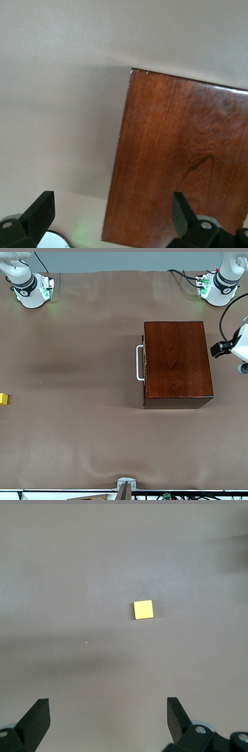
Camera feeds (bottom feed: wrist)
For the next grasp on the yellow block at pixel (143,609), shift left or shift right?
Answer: right
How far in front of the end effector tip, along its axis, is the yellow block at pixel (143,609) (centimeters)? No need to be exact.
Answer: 42
